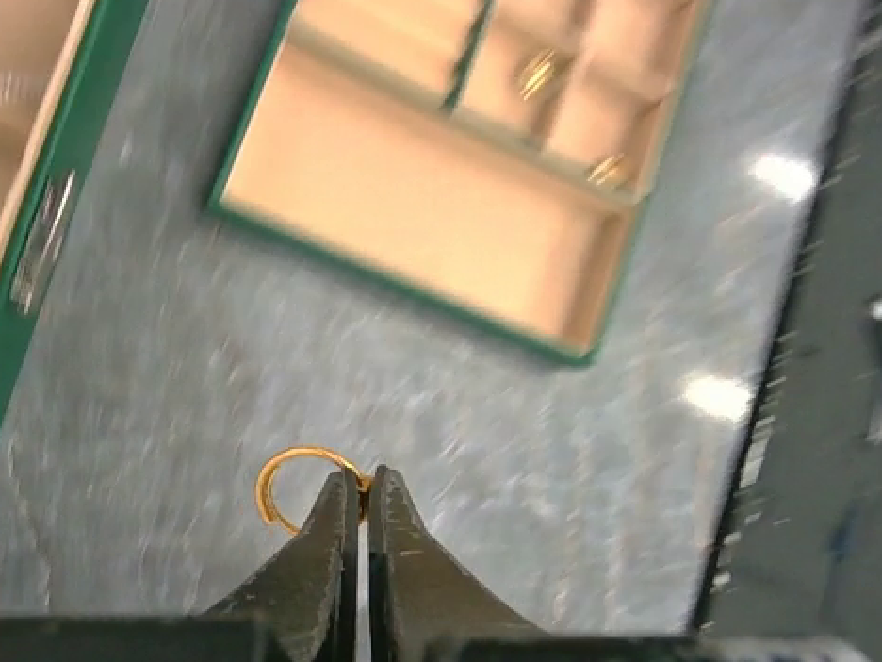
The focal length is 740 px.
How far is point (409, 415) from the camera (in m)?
0.288
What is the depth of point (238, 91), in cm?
26.9
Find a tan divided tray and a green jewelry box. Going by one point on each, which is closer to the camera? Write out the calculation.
Tan divided tray: at (402, 223), depth: about 28.2 cm
Green jewelry box: at (6, 321), depth: about 21.0 cm
Depths: 21.0 < 28.2
Closer to the camera: green jewelry box
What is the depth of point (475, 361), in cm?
29.6
